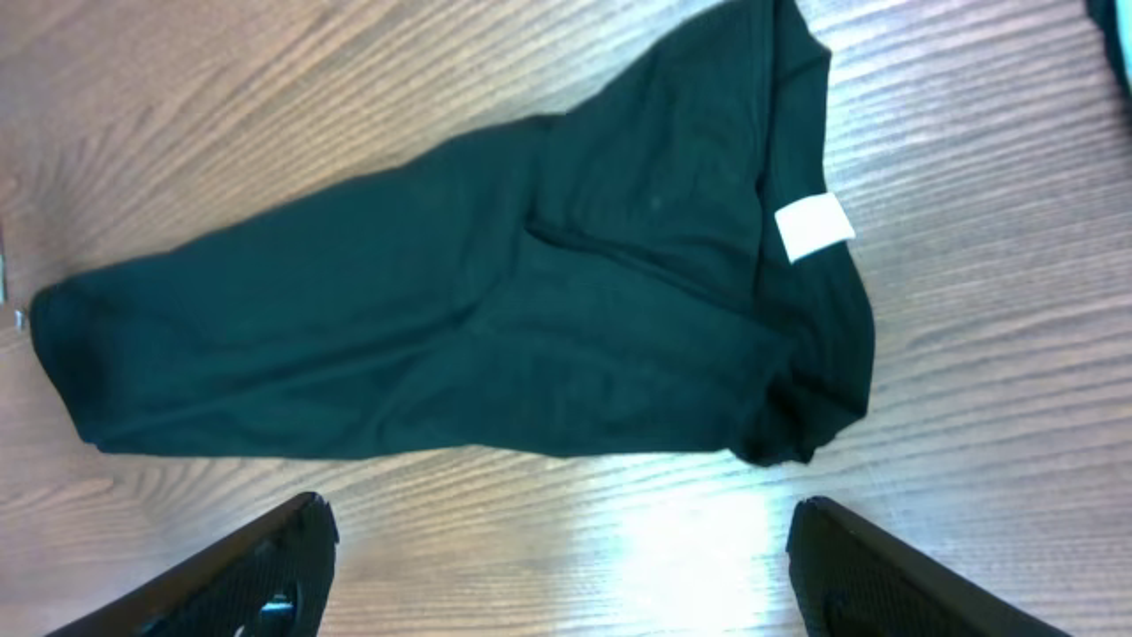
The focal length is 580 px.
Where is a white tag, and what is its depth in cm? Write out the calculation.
Pixel: (810, 220)
Edge pixels: (781, 237), (842, 212)
Size in the image = √((842 − 781)² + (237 − 212)²) = 66 px
Real size ≈ 3.3 cm
Distance = focal length × real size / size in the image = 580 × 3.3 / 66 = 29.0 cm
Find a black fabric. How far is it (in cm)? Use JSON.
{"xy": [533, 294], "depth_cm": 33.3}
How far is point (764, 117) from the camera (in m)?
0.28
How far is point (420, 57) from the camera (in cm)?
35.9
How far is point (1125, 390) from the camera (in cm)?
27.0
